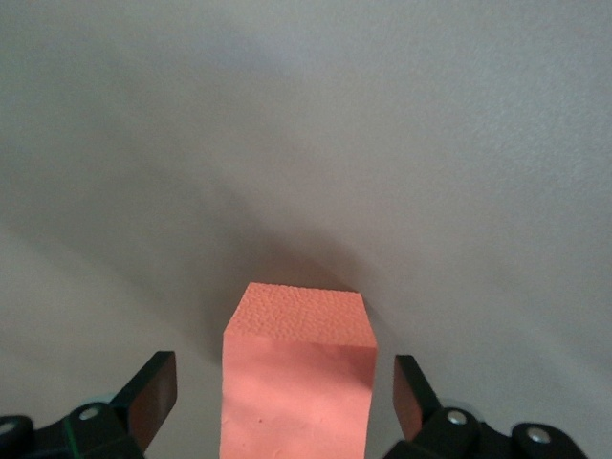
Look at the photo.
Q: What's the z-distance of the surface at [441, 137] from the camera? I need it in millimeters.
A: 163 millimeters
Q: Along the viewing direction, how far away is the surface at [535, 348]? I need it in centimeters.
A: 19.0 centimeters
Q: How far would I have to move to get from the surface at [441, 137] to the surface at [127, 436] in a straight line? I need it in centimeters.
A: 15.6 centimeters
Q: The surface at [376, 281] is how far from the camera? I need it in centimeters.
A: 19.0 centimeters
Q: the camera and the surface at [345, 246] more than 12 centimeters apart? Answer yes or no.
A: yes
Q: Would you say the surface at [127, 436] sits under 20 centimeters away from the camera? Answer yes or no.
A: yes
